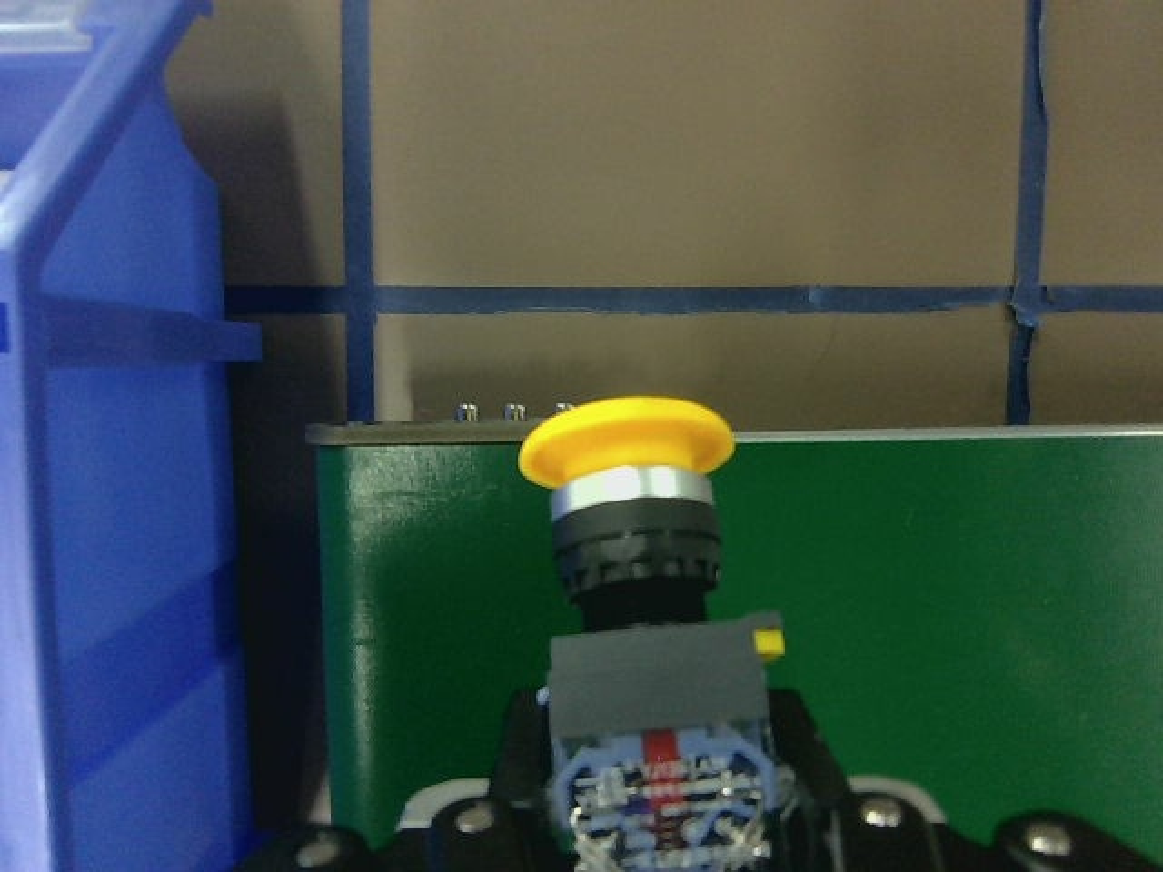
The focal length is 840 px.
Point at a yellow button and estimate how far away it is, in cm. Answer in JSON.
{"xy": [627, 431], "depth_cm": 15.9}
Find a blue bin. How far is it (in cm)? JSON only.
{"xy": [122, 718], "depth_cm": 21.9}
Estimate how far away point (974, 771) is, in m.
0.250
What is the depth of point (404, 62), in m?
0.301
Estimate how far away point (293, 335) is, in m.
0.307
